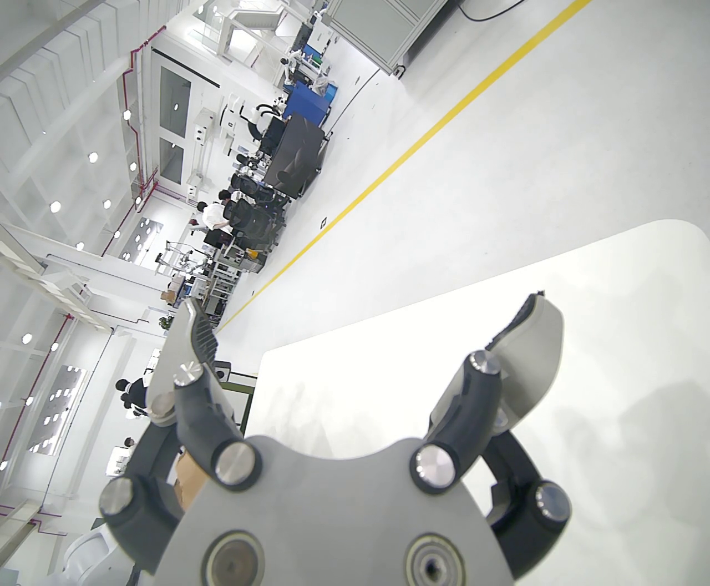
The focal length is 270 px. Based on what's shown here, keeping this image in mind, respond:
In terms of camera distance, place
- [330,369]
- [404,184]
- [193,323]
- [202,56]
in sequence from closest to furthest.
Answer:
1. [193,323]
2. [330,369]
3. [404,184]
4. [202,56]

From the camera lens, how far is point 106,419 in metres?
4.36

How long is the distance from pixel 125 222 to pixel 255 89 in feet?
13.52

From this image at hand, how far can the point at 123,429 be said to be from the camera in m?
4.41

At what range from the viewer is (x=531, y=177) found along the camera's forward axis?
0.99 metres

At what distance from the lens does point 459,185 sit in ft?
4.36

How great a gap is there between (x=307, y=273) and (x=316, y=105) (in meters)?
2.16

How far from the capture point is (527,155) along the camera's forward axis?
1.04 meters

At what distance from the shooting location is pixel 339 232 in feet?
7.90

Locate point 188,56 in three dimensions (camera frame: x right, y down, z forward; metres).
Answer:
(-3.143, -4.218, 4.744)

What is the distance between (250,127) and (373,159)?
132.7 cm

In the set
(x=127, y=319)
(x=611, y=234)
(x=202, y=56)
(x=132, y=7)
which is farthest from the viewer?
(x=127, y=319)

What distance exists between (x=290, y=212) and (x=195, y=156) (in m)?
3.66

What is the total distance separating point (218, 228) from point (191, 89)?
3.92 metres

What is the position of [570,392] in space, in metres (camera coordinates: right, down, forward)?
(0.177, 0.094, 0.200)

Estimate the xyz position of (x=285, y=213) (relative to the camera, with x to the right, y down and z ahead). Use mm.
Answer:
(-1008, -961, 4033)

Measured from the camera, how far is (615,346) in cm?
18.5

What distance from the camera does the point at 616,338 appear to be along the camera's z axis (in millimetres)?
186

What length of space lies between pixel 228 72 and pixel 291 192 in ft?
12.61

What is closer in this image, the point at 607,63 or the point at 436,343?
the point at 436,343

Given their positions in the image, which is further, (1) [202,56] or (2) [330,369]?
(1) [202,56]

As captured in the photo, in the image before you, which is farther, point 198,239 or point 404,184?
point 198,239

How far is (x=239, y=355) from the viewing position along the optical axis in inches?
138.84
